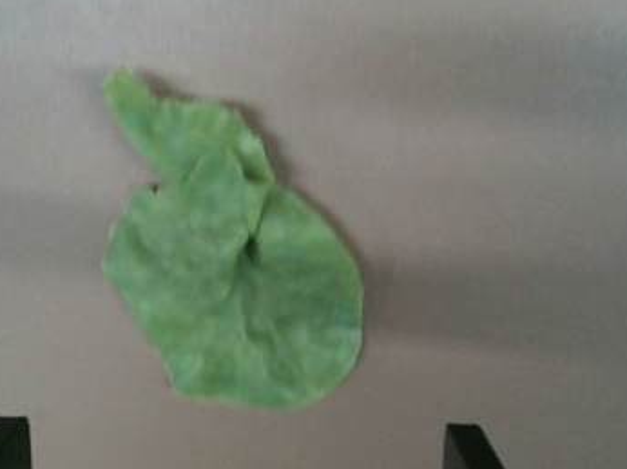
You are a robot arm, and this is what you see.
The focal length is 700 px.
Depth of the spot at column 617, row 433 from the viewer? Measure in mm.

307 mm

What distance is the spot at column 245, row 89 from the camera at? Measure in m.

0.269 m

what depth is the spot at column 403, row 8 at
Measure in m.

0.259 m

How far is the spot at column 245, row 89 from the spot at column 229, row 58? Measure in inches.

0.5 in

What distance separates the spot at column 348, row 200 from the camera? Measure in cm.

28.1 cm

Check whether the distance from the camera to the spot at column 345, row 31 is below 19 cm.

no

